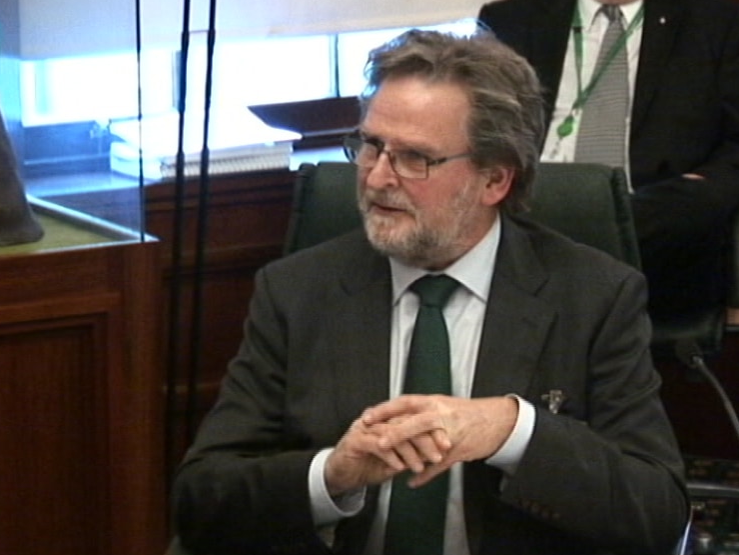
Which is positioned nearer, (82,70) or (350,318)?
(350,318)

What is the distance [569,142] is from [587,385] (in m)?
2.58

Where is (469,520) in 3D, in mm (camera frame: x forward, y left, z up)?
(4176, -130, -314)

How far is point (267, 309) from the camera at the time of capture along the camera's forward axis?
444 cm

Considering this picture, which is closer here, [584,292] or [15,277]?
[584,292]

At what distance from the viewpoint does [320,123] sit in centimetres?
711

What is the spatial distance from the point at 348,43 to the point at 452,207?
3.26m

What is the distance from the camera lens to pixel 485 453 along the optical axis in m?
3.98

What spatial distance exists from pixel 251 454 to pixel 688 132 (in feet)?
8.28

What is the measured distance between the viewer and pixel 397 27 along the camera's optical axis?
742 cm

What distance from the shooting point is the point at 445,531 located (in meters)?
4.21

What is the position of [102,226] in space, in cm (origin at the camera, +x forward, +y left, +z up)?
(552, 46, 9)

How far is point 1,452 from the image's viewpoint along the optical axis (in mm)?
5392

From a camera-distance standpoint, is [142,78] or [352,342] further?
[142,78]

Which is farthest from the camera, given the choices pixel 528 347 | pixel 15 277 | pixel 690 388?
pixel 690 388

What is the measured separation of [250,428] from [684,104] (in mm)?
2540

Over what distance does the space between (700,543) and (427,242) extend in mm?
2634

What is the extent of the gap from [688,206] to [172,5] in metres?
1.18

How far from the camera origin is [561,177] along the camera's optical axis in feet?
15.9

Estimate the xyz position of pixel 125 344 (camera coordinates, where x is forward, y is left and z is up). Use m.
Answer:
(5.49, 0.42, -0.11)

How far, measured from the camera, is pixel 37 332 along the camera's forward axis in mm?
5353

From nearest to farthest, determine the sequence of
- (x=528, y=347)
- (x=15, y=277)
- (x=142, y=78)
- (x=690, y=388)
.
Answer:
1. (x=528, y=347)
2. (x=15, y=277)
3. (x=142, y=78)
4. (x=690, y=388)

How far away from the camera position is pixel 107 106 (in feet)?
18.8
